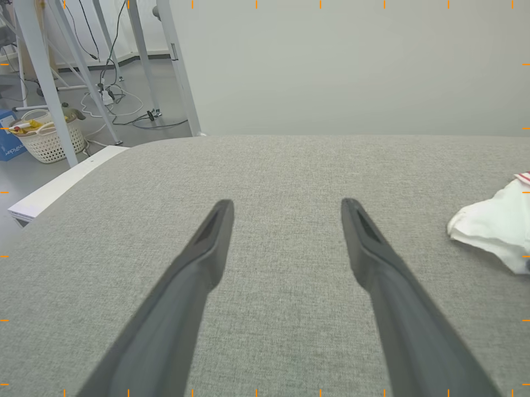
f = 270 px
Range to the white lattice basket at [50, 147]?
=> 112.0 cm.
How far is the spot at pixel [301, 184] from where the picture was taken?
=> 27.7 cm.
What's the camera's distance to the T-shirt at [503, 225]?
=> 19.9 cm.
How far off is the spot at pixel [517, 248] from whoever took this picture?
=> 17.6 cm.
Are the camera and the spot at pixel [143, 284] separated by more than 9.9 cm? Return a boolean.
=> True
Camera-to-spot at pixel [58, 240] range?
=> 26.3 cm.
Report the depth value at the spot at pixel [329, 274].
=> 19.3 cm.
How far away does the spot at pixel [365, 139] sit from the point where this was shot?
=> 36.2 cm.
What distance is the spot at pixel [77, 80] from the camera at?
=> 229.1 cm.
